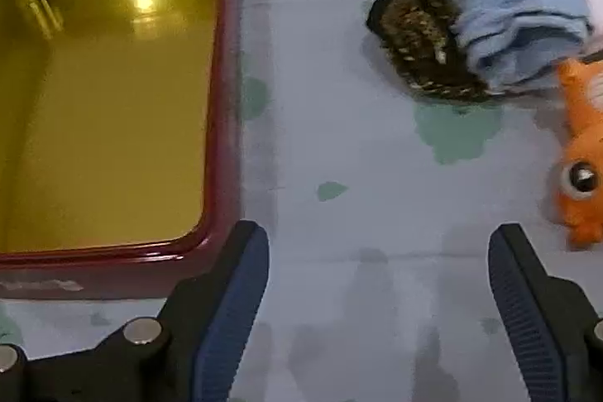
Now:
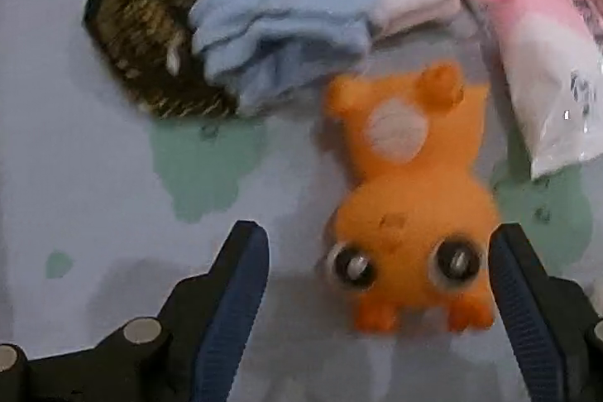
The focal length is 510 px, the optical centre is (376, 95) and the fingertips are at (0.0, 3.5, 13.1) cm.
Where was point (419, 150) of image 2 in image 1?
out of view
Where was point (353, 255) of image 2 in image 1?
[581, 168]
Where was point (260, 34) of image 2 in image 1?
[519, 26]
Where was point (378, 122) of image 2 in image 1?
[594, 86]
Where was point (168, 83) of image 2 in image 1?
[434, 70]
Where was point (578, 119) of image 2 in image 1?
out of view
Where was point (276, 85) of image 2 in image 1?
[518, 72]
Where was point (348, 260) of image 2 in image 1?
[577, 172]
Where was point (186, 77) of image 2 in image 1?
[450, 66]
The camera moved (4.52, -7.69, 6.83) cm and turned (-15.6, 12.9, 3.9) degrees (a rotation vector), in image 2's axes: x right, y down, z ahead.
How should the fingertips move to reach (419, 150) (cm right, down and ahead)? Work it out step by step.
In image 1: out of view, so can't triangulate
Estimated depth: about 15.0 cm
Right of the camera = (x - centre x) * depth / focal length = (419 - 376) * 15.0 / 510 = 1.3 cm
Down from the camera = (y - centre y) * depth / focal length = (150 - 95) * 15.0 / 510 = 1.6 cm
From the fingertips = (right, down, depth) - fingertips = (1.3, 1.6, 15.0) - (0.0, 3.5, 13.1) = (1.3, -1.9, 1.9) cm
Is that point where the fingertips would close? no
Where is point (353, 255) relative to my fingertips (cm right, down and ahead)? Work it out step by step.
In image 1: (581, 168)
Lens distortion: noticeable, but triangulation still works here
Corrected for the turn = (581, 168) rotated by (15.6, -12.9, -3.9) degrees = (456, 18)
Disparity in y = 18 - 255 = -237 px
Pixels from centre = 18 - 95 = -77 px
Depth = (focal length * move down - pixels from centre * move ahead) / disparity = (510 * (-7.69) - (-77) * 6.83) / (-237) = (-3921.9 - (-525.91)) / (-237) = -3395.99 / (-237) = 14.3 cm
Right of the camera = (x - centre x) * depth / focal length = (353 - 376) * 14.3 / 510 = -0.6 cm
Down from the camera = (y - centre y) * depth / focal length = (255 - 95) * 14.3 / 510 = 4.5 cm
From the fingertips = (right, down, depth) - fingertips = (-0.6, 4.5, 14.3) - (0.0, 3.5, 13.1) = (-0.6, 1.0, 1.2) cm
Is that point where the fingertips would close? maybe
